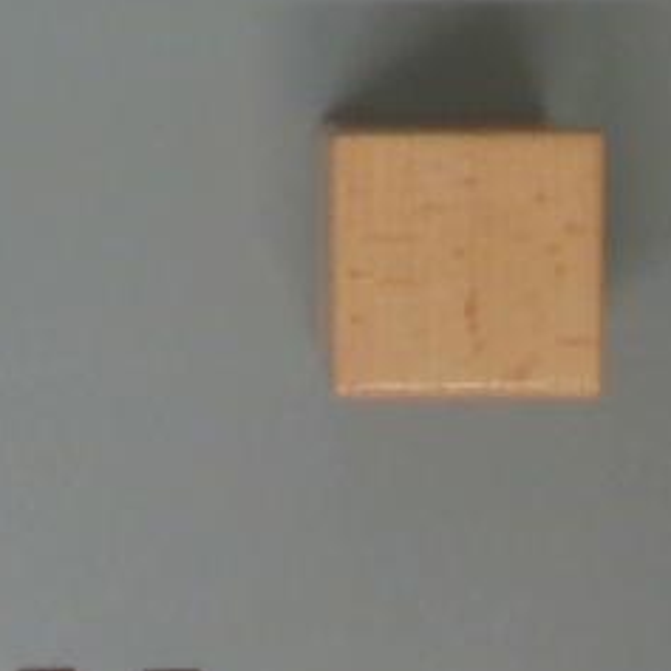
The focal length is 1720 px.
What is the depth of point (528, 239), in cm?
28.7
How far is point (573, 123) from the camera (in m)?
0.327
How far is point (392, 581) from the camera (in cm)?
33.3
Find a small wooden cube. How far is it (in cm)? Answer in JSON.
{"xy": [462, 230], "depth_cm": 28.7}
